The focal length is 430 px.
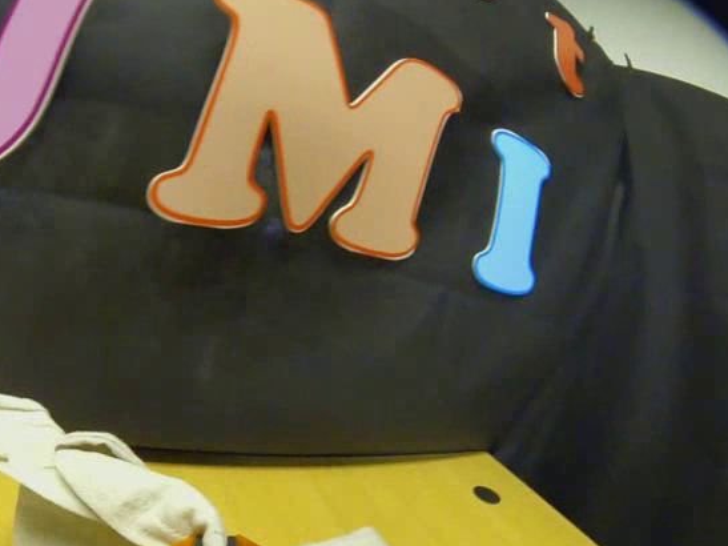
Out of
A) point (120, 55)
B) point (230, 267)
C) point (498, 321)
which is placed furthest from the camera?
point (498, 321)

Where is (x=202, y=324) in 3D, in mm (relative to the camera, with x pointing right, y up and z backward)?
(-150, -53, -374)

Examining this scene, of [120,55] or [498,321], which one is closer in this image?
[120,55]

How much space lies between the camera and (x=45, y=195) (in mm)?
273

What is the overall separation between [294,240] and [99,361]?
0.761ft

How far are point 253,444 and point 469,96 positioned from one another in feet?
1.721

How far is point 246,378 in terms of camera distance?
413 millimetres

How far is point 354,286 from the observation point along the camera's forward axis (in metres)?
0.442

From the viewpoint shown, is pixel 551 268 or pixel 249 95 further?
pixel 551 268

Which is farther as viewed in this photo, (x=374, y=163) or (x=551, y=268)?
(x=551, y=268)

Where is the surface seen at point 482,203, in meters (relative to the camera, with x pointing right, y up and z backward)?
(0.144, 0.096, -0.492)

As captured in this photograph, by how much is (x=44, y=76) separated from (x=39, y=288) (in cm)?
21.6

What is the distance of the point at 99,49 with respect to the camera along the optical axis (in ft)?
0.840

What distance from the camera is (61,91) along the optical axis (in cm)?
25.2

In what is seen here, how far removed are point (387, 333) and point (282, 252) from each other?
17.2 centimetres

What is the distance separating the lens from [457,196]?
46.9 cm

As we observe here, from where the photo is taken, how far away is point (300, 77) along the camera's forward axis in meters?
0.345

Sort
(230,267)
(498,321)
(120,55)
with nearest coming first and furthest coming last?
1. (120,55)
2. (230,267)
3. (498,321)

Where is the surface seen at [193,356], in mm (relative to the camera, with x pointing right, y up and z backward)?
(-163, -90, -379)

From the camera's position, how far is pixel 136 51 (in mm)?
272

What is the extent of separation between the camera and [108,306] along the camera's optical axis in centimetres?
32.9

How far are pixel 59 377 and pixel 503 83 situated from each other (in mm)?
630

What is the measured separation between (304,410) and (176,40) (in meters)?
0.456
